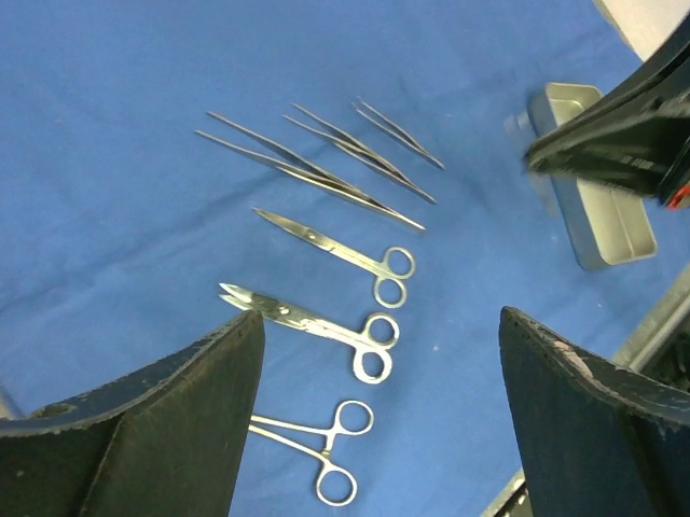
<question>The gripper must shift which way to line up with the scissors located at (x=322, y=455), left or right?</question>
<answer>left</answer>
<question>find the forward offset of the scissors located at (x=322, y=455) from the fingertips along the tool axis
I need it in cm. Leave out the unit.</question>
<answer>1.8</answer>
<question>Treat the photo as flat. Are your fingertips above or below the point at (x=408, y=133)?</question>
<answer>below</answer>
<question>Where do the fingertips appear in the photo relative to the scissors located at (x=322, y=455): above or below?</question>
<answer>above</answer>
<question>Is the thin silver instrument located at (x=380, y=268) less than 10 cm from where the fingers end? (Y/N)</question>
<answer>N</answer>
